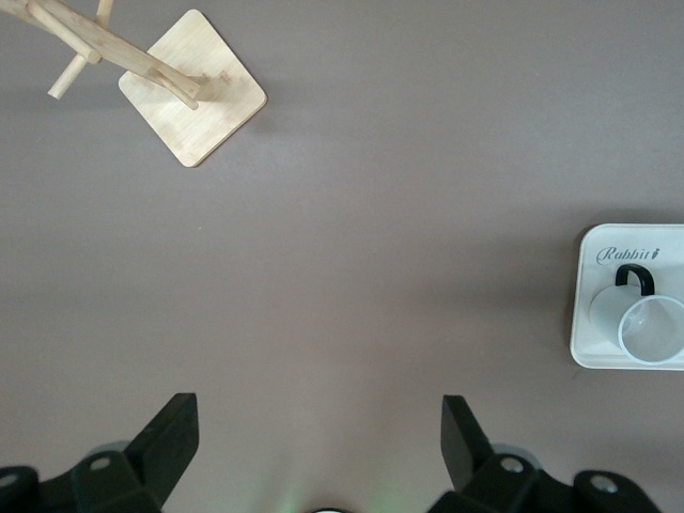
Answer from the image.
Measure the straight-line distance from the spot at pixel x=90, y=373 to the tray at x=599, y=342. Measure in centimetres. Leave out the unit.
81.8

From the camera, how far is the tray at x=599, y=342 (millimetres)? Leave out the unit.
620

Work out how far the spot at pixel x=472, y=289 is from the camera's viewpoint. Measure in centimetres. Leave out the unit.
62.7

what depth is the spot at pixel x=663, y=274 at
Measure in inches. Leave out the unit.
23.8

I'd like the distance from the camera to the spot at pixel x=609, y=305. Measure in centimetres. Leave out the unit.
56.7

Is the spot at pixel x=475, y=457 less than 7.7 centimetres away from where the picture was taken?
No

